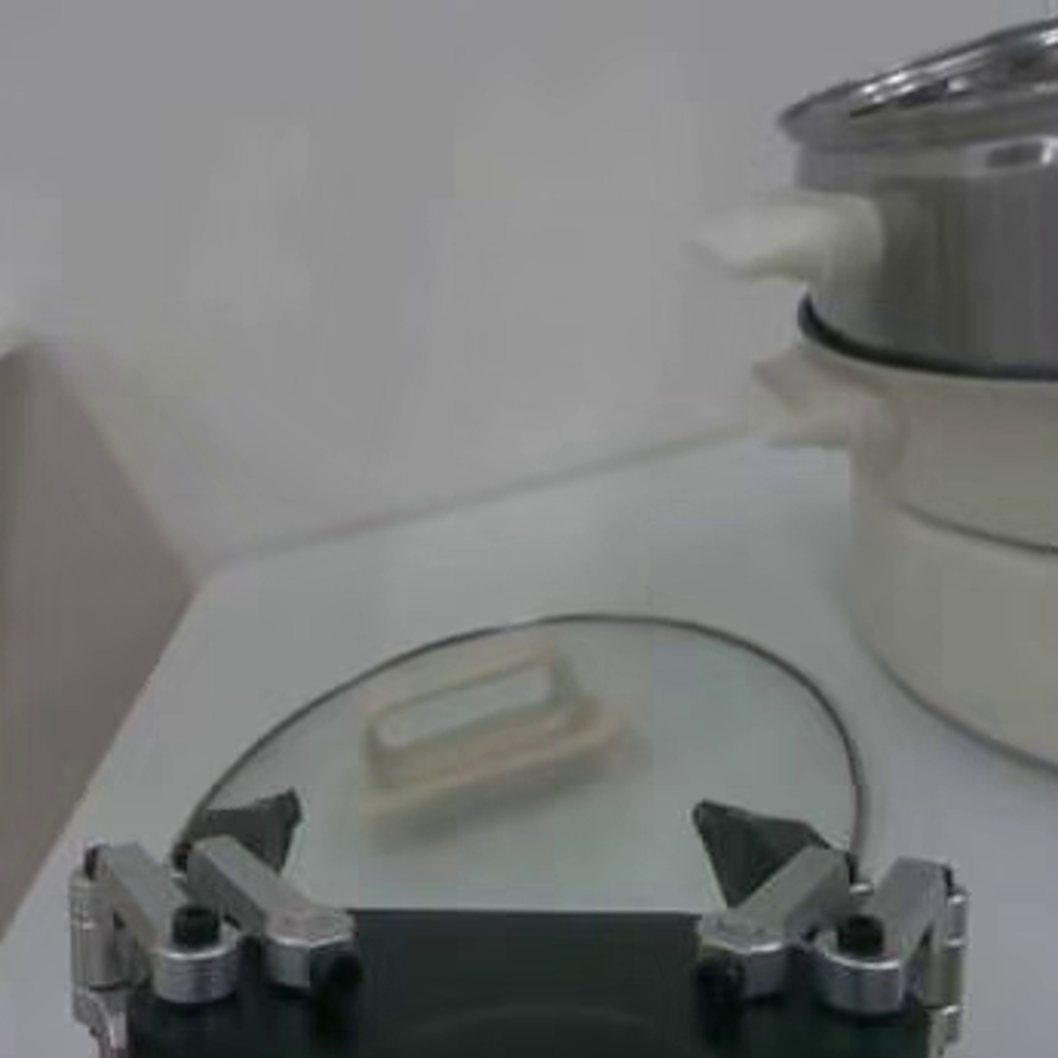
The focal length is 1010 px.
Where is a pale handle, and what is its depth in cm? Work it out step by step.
Location: (801, 237)
Opposite edges: (707, 227), (881, 245)
Apparent span = √((881 − 707)² + (245 − 227)²) = 175 px
True span ≈ 5.9 cm
Depth = focal length × true span / apparent span = 1010 × 5.9 / 175 = 34.1 cm
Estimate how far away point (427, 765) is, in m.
0.39
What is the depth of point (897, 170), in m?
0.29
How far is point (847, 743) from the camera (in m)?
0.39
